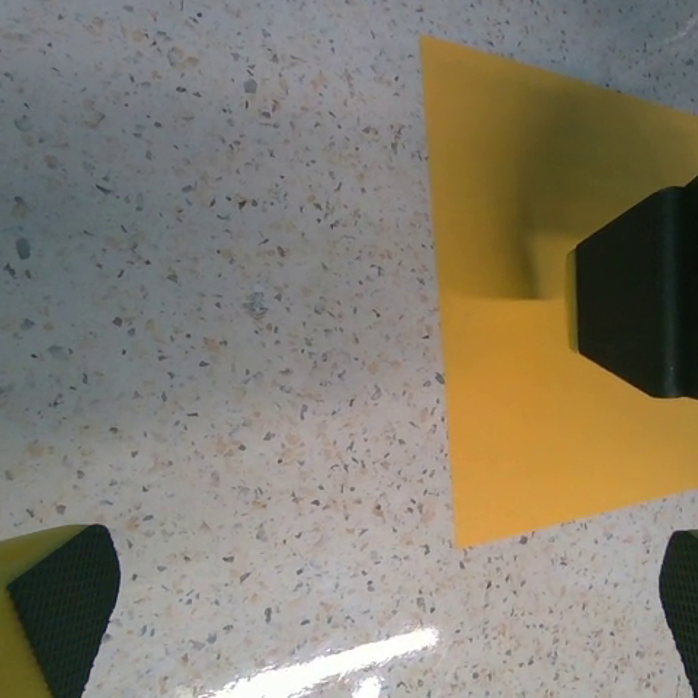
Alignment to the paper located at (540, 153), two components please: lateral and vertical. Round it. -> Right 6 cm and up 4 cm.
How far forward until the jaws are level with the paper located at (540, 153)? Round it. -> 19 cm.
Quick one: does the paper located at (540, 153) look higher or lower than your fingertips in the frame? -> Higher.
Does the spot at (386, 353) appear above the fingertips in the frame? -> Yes.
